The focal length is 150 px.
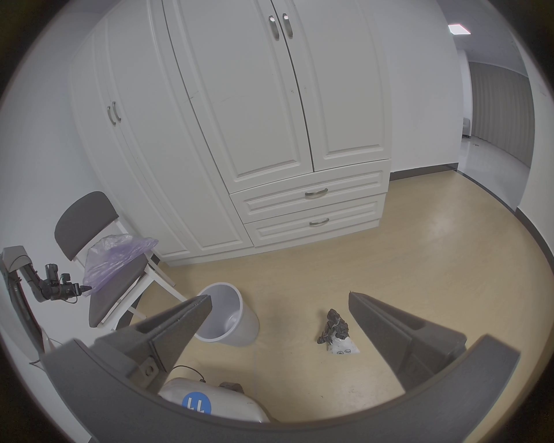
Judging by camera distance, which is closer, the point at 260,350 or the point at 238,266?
the point at 260,350

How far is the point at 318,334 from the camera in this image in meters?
0.506

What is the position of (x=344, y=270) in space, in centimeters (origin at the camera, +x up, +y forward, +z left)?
(-25.0, 70.3, -34.4)

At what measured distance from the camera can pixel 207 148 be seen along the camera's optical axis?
1.780ft

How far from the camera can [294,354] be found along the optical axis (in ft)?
1.533

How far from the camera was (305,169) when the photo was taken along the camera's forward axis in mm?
622

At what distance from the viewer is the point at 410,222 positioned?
793mm

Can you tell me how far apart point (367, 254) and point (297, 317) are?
0.495 m

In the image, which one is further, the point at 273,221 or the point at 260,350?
the point at 273,221

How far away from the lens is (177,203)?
69.1cm

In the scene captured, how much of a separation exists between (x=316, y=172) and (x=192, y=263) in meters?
1.046

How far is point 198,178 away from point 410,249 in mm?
1160

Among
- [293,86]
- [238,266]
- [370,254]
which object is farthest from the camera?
[238,266]

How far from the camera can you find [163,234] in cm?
81.6

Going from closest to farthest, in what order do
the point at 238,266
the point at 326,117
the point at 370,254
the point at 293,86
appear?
the point at 293,86
the point at 326,117
the point at 370,254
the point at 238,266

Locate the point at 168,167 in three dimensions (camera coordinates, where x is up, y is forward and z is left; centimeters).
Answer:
(25.2, 57.1, 50.1)

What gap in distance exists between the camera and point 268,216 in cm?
76.3

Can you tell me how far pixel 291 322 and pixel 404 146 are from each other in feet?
5.347

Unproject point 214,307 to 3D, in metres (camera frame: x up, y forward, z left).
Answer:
(-0.370, 0.568, 0.270)

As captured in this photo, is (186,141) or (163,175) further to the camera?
(163,175)

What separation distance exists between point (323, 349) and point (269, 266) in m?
0.510

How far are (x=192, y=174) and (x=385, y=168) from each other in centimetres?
92.1

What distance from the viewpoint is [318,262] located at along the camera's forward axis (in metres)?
0.790
